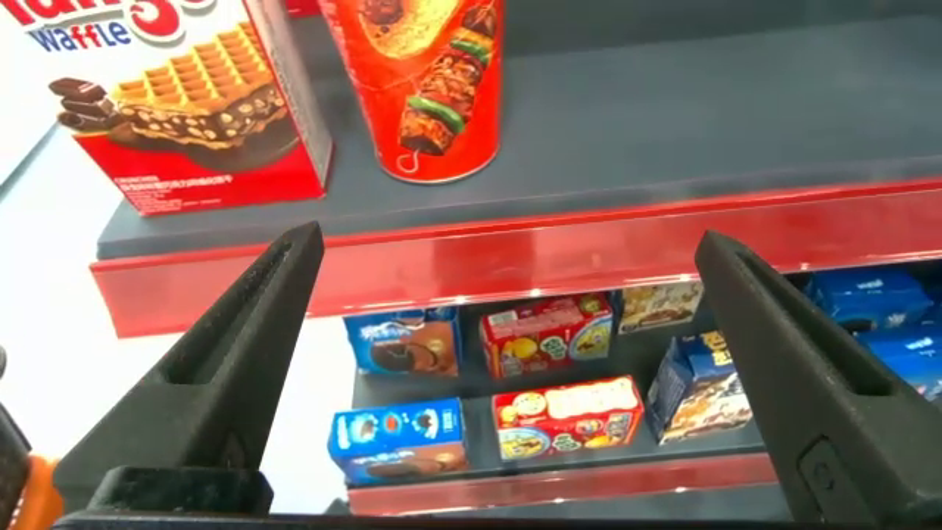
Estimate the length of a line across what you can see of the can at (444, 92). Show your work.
True size ~ 6.2 cm
Opposite edges: (356, 92), (499, 92)
Size in pixels = 499 - 356 = 143 px
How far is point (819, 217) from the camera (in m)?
0.213
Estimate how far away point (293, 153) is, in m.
0.216
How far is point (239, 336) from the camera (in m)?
0.087
